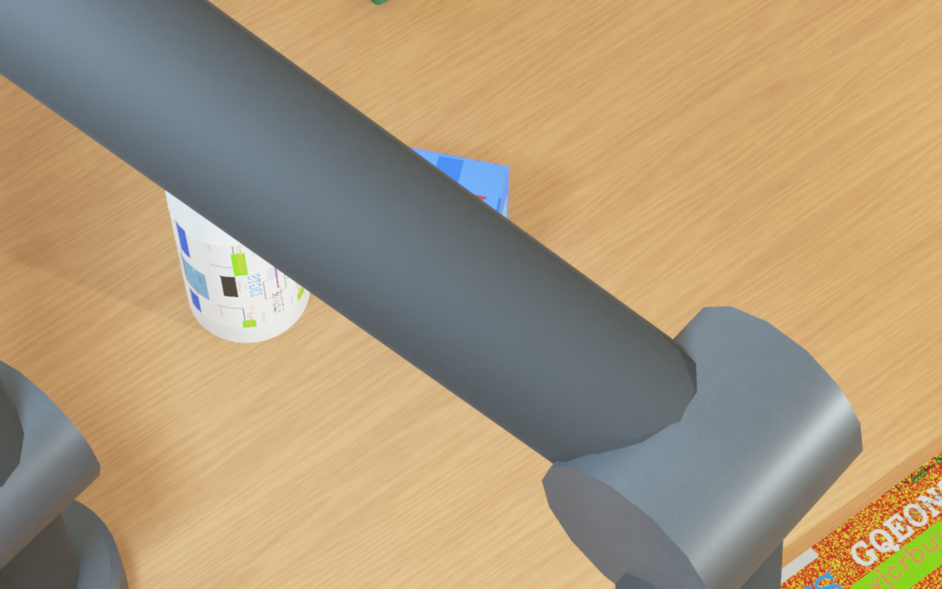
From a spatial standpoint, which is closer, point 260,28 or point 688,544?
point 688,544

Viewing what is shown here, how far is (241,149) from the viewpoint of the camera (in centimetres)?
64.4

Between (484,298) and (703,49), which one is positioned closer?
(484,298)

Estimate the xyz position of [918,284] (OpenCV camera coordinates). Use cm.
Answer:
(21.1, -0.5, 115.7)

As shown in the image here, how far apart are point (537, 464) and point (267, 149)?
0.489m

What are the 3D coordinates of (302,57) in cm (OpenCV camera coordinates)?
(-8.4, -11.8, 122.0)

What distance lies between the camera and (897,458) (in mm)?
1114

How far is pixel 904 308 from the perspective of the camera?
45.32 inches

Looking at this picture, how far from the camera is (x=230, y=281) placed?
109.2 centimetres

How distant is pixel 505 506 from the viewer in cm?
110.3

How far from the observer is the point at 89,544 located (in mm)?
1056

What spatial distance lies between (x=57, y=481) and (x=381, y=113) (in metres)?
0.324

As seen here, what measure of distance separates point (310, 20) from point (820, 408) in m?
0.601

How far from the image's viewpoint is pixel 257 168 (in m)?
0.645

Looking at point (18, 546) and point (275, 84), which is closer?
point (275, 84)

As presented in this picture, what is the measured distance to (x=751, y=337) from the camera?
0.687 metres

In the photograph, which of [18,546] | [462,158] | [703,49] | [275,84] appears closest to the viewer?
[275,84]

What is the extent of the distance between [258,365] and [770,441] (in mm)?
496

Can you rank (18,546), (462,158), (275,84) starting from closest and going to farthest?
(275,84) → (18,546) → (462,158)

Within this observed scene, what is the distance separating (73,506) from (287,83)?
1.494 feet

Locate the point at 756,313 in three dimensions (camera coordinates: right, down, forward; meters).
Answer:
(0.134, 0.009, 1.150)

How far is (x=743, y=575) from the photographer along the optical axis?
681mm

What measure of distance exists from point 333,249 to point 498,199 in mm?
426
